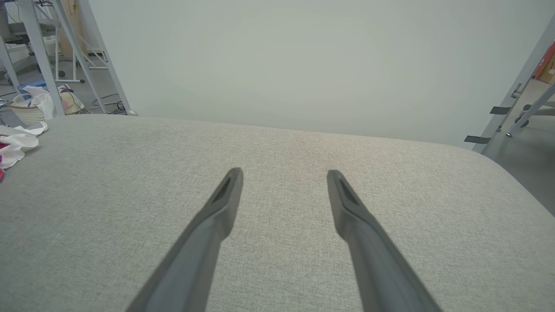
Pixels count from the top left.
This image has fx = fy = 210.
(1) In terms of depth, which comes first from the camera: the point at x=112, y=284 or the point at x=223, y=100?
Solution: the point at x=112, y=284
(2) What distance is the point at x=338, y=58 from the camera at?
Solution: 54.1 cm
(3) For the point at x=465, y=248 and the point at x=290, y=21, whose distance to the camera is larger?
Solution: the point at x=290, y=21
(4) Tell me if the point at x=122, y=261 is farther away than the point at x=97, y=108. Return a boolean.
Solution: false
